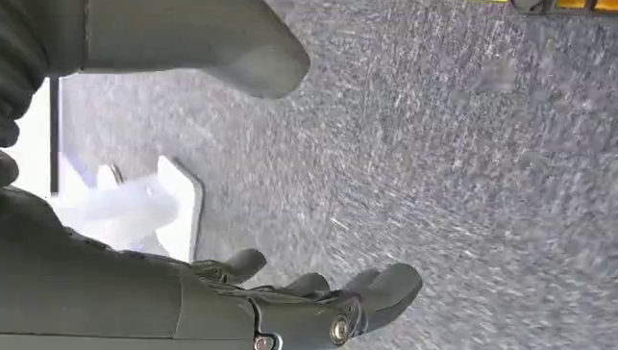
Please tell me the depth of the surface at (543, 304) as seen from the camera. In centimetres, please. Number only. 60.1
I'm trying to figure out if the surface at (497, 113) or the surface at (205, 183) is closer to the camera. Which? surface at (497, 113)
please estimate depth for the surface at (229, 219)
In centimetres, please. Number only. 124.3
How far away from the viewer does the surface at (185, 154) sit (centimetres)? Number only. 142.4
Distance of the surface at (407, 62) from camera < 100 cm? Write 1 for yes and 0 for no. 1
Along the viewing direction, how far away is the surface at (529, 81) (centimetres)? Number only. 60.1
